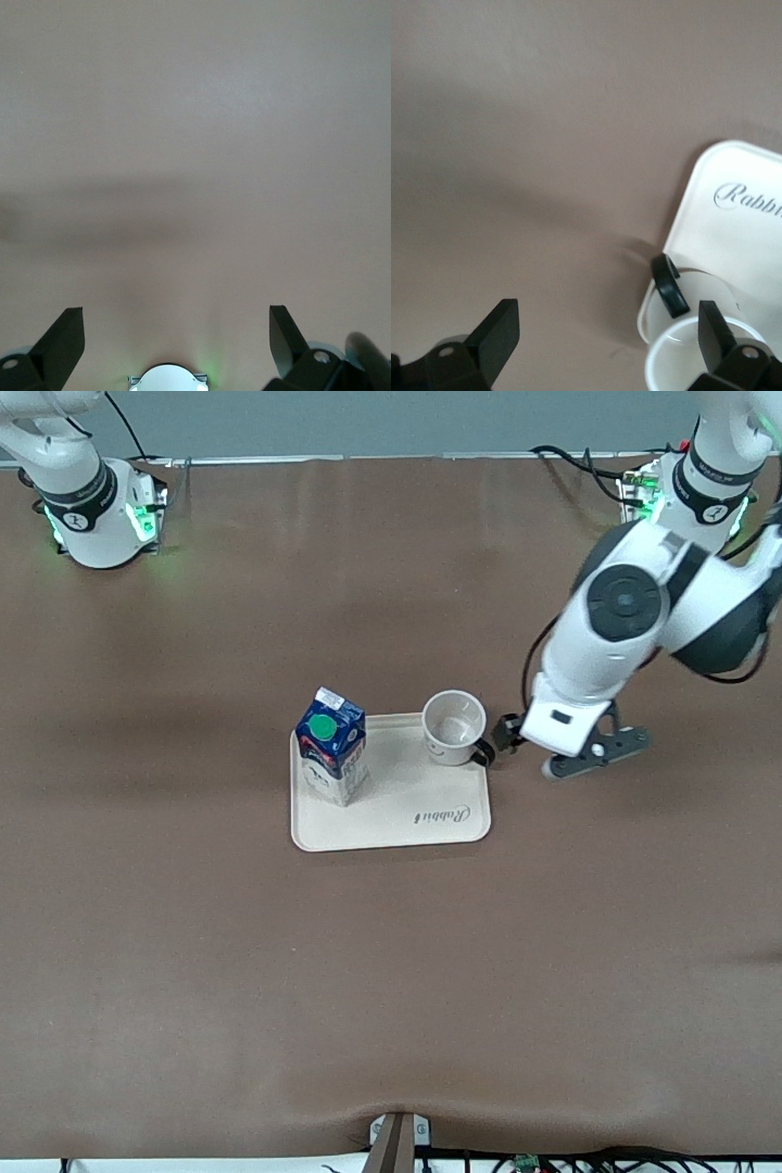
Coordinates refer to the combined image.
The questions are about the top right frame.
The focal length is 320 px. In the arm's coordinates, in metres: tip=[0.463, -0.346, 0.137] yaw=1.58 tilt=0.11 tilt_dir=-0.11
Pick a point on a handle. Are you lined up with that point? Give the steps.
Handle: pixel (668, 285)
Where the gripper would land: (619, 237)
Offset right in the image ≈ 0.039 m
Offset up in the image ≈ -0.015 m
Image right, in the arm's axes = (cos(yaw), sin(yaw)) = (cos(1.58), sin(1.58)) = (-0.009, 1.000)
Image up, in the arm's axes = (-sin(yaw), cos(yaw)) = (-1.000, -0.009)
Move = offset right · image right + offset up · image up = 0.039 · (-0.009, 1.000) + (-0.015) · (-1.000, -0.009) = (0.015, 0.039) m
Goal = tip + move = (0.463, -0.346) + (0.015, 0.039) = (0.478, -0.307) m
Length of the move = √(0.015² + 0.039²) = 0.042 m
Lined up (within 0.02 m)? 0.042 ≥ 0.02, so no
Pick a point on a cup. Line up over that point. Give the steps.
Cup: pixel (691, 363)
Where the gripper would land: (619, 237)
Offset right in the image ≈ 0.056 m
Offset up in the image ≈ -0.082 m
Image right, in the arm's axes = (cos(yaw), sin(yaw)) = (cos(1.58), sin(1.58)) = (-0.009, 1.000)
Image up, in the arm's axes = (-sin(yaw), cos(yaw)) = (-1.000, -0.009)
Move = offset right · image right + offset up · image up = 0.056 · (-0.009, 1.000) + (-0.082) · (-1.000, -0.009) = (0.081, 0.057) m
Goal = tip + move = (0.463, -0.346) + (0.081, 0.057) = (0.544, -0.289) m
Length of the move = √(0.081² + 0.057²) = 0.099 m
Lined up before the move (within 0.02 m)? 0.099 ≥ 0.02, so no
